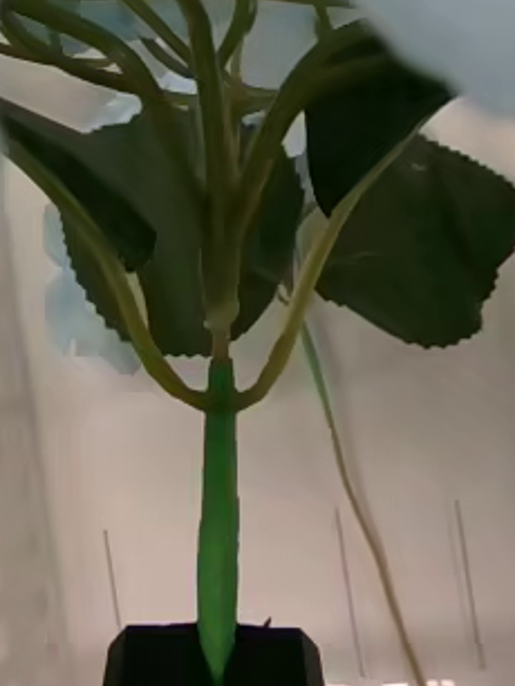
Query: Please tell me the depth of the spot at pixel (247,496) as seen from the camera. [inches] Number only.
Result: 16.0
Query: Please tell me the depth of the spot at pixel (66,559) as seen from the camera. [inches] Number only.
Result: 16.6
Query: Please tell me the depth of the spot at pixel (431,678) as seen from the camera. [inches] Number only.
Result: 15.8
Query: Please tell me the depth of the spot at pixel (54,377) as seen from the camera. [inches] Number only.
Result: 16.2
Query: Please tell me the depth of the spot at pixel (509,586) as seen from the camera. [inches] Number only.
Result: 15.4
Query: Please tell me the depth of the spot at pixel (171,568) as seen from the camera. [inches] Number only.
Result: 16.3
